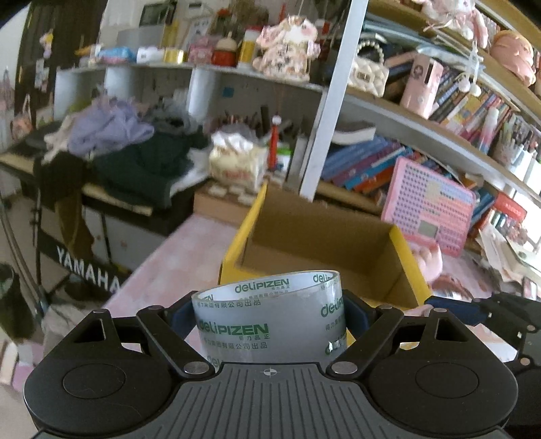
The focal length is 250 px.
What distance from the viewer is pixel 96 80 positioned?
31.73 inches

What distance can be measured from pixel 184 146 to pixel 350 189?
499 mm

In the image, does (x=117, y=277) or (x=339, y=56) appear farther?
(x=117, y=277)

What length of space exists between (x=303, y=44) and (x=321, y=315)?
2.088 feet

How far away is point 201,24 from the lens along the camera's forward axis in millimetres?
675

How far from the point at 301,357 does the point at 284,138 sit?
79.0 cm

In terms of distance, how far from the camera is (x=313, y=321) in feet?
0.322

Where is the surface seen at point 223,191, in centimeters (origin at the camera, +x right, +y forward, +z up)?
(-9.9, 50.6, 8.4)

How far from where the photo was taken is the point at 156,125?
0.534 metres

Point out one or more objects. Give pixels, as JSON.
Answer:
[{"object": "clear tape roll", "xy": [270, 317]}]

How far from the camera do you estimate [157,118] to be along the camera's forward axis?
540 mm

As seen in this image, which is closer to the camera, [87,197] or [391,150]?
[87,197]

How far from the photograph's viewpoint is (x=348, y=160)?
702mm

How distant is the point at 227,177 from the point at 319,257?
25.7 cm

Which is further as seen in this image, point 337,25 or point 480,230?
point 480,230

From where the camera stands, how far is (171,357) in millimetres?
63

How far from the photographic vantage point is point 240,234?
10.63 inches

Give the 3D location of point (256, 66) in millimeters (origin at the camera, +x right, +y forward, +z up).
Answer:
(-36, 520, 407)
